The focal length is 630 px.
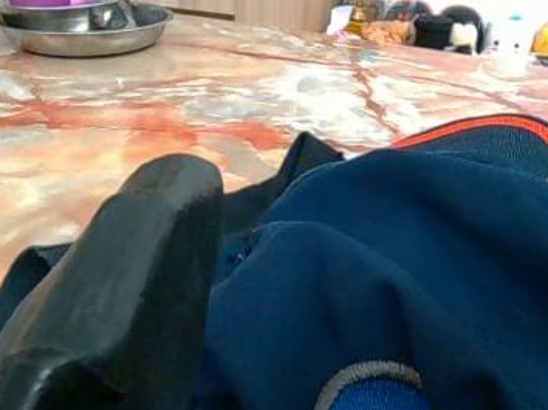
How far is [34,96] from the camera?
0.528m

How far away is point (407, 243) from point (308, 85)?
45.2cm

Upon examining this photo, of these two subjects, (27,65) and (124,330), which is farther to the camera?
(27,65)

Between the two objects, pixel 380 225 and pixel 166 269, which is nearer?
pixel 166 269

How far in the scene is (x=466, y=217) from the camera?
0.137 m

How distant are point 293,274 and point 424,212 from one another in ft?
0.126

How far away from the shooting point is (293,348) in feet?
0.426

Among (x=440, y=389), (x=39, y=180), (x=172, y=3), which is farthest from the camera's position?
(x=172, y=3)

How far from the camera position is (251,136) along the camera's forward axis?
45.6cm

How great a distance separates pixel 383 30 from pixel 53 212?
1.070m

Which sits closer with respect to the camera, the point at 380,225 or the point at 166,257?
the point at 166,257

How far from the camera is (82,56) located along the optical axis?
2.127 ft

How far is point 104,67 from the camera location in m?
0.616

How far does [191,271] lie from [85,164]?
1.140 ft

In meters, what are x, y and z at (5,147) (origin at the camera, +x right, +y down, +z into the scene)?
(-0.184, -0.040, 0.433)

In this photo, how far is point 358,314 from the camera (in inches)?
4.87

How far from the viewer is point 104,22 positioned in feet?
2.323

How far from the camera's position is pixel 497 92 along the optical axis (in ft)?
1.934

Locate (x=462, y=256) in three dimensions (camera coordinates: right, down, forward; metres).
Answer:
(0.041, 0.011, 0.134)

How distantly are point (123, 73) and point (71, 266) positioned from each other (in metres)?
0.565

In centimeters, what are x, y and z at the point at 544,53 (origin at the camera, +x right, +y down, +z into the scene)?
(57.0, -32.0, 127.0)

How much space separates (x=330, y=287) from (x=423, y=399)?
1.13 inches

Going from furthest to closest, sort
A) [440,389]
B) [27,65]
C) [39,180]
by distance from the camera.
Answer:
1. [27,65]
2. [39,180]
3. [440,389]
